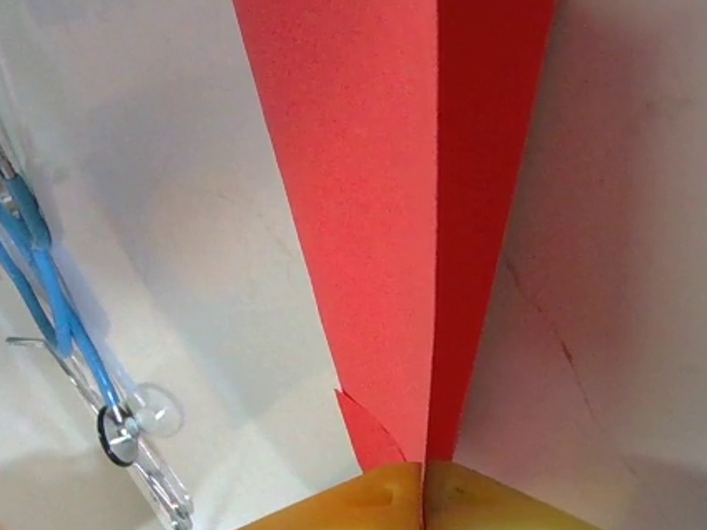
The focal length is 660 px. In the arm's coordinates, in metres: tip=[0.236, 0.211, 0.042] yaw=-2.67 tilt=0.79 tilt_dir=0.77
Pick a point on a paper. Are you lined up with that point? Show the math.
Paper: at (401, 163)
Going straight down, the gripper lands at: (553, 376)
Gap right in the image: about -0.029 m
Gap up in the image: about 0.033 m
Image right, in the arm's axes = (cos(yaw), sin(yaw)) = (cos(-2.67), sin(-2.67)) = (-0.891, -0.454)
Image up, in the arm's axes = (-sin(yaw), cos(yaw)) = (0.454, -0.891)
Move = gap right * image right + gap up * image up = -0.029 * (-0.891, -0.454) + 0.033 * (0.454, -0.891) = (0.041, -0.016) m
Target = tip + move = (0.236, 0.211) + (0.041, -0.016) = (0.277, 0.195) m
Length of the move = sqrt(0.041^2 + (-0.016)^2) = 0.044 m
Lined up (within 0.02 m)? 0.044 >= 0.02, so no
